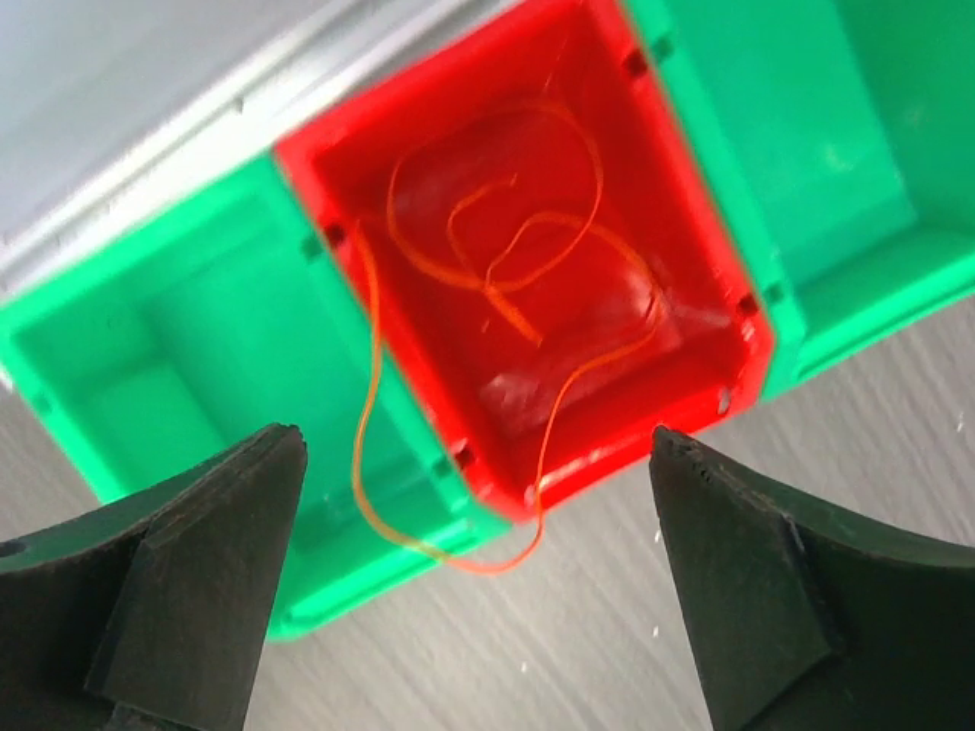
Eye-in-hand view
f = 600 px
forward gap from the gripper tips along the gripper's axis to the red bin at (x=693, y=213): 84 mm
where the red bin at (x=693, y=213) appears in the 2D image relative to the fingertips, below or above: above
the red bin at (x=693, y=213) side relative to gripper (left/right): right
